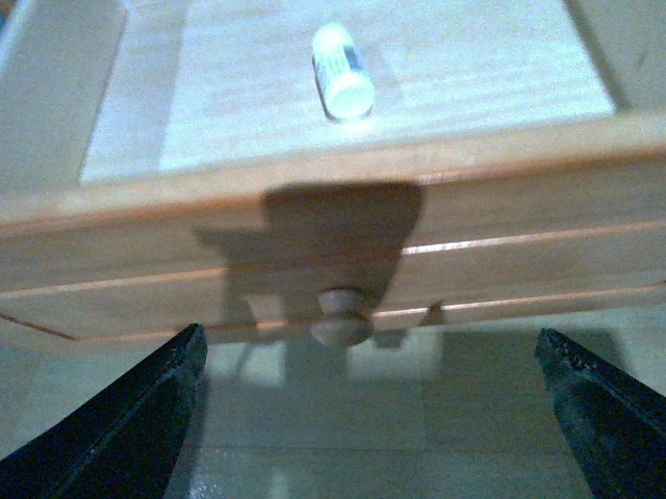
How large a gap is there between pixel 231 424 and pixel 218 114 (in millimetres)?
378

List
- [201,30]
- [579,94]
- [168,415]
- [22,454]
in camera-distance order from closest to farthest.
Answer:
[22,454] < [168,415] < [579,94] < [201,30]

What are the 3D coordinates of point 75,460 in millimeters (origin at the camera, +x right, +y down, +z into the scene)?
(-38, 30, 60)

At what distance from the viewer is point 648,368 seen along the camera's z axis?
0.463 metres

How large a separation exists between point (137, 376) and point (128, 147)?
228 millimetres

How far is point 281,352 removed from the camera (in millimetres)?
528

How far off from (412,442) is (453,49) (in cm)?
39.7

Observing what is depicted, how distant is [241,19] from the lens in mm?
299

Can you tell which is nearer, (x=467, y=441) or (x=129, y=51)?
(x=129, y=51)

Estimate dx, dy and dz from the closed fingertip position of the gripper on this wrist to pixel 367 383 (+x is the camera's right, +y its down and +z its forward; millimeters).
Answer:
(34, 133, 398)

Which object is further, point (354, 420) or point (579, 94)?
point (354, 420)

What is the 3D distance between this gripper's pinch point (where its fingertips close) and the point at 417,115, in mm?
182

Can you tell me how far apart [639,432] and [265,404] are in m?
0.476

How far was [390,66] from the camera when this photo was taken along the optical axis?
26.3 cm

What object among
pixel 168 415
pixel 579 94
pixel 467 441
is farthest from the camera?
pixel 467 441

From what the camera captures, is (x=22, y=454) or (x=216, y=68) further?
(x=216, y=68)

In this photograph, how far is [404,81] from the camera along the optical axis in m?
0.256

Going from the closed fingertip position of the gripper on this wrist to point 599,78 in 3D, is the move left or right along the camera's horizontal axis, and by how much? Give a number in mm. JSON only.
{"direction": "right", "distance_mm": 148}

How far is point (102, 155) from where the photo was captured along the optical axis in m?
0.264

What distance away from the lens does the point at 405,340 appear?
51.6 centimetres

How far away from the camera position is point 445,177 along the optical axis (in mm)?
95

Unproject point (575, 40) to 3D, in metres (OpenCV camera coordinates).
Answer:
(0.152, -0.135, 0.257)

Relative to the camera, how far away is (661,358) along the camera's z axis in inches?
18.33

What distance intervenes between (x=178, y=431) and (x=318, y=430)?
0.429 m

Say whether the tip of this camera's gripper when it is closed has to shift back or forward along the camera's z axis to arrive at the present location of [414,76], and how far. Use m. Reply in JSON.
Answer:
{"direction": "forward", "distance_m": 0.156}

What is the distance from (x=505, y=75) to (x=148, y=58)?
0.804 ft

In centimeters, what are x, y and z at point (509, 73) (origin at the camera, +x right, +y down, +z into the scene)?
(10.8, -11.1, 25.1)
